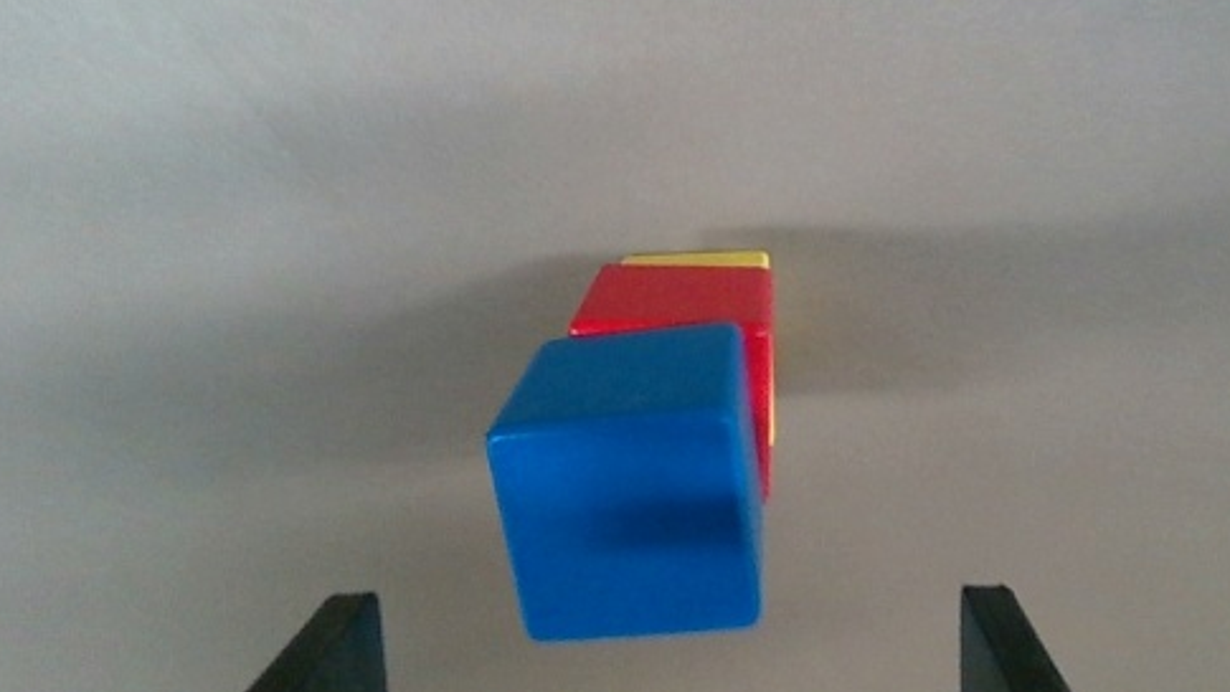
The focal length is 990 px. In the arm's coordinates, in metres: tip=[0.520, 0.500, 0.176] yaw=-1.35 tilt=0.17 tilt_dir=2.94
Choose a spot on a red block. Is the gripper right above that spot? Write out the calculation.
Red block: at (632, 295)
Going straight down, the gripper lands at: (688, 519)
Error right in the picture ≈ -0.022 m
Error up in the picture ≈ 0.021 m
Picture right, in the arm's axes = (cos(yaw), sin(yaw)) = (cos(-1.35), sin(-1.35)) = (0.219, -0.976)
Picture up, in the arm's axes = (-sin(yaw), cos(yaw)) = (0.976, 0.219)
Move = error right × picture right + error up × picture up = -0.022 × (0.219, -0.976) + 0.021 × (0.976, 0.219) = (0.016, 0.026) m
Target = tip + move = (0.520, 0.500) + (0.016, 0.026) = (0.536, 0.526) m
Length of the move = √(0.016² + 0.026²) = 0.031 m
Lined up (within 0.02 m)? 0.031 ≥ 0.02, so no
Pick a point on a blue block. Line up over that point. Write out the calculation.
Blue block: at (620, 444)
Going straight down, the gripper lands at: (688, 519)
Error right in the picture ≈ -0.013 m
Error up in the picture ≈ 0.016 m
Picture right, in the arm's axes = (cos(yaw), sin(yaw)) = (cos(-1.35), sin(-1.35)) = (0.219, -0.976)
Picture up, in the arm's axes = (-sin(yaw), cos(yaw)) = (0.976, 0.219)
Move = error right × picture right + error up × picture up = -0.013 × (0.219, -0.976) + 0.016 × (0.976, 0.219) = (0.013, 0.016) m
Target = tip + move = (0.520, 0.500) + (0.013, 0.016) = (0.533, 0.516) m
Length of the move = √(0.013² + 0.016²) = 0.021 m
Lined up to begin with (within 0.02 m)? 0.021 ≥ 0.02, so no
